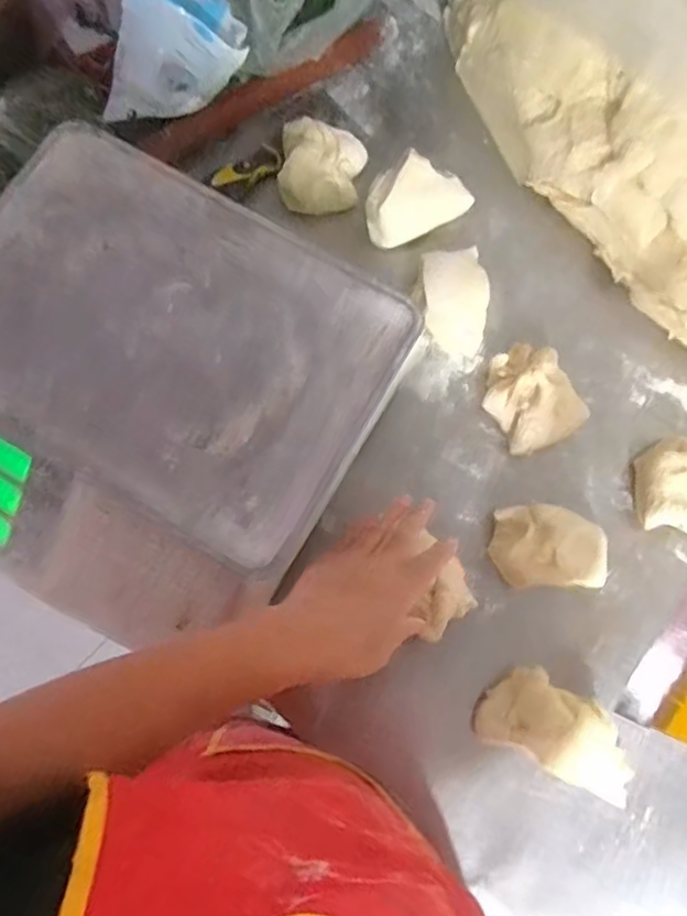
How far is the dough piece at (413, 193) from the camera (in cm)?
60.5
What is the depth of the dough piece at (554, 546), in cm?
53.9
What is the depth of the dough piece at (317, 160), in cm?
60.7
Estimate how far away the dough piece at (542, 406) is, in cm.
56.9
